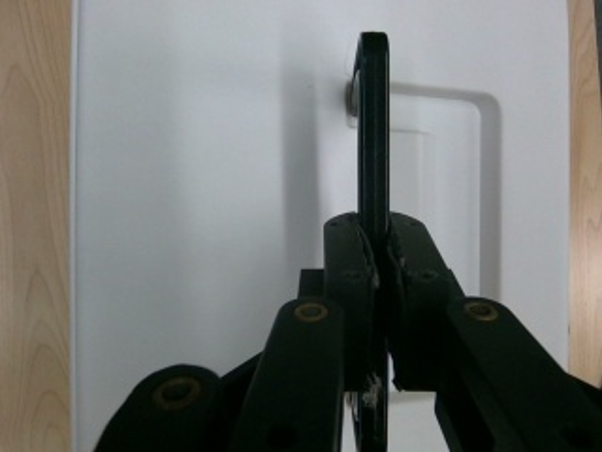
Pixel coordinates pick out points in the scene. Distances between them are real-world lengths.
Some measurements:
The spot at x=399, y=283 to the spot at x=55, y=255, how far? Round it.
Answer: 26cm
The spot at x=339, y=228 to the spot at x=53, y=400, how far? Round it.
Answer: 26cm
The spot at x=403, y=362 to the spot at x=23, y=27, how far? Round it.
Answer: 31cm
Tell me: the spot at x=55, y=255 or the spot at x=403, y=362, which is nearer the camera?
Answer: the spot at x=403, y=362
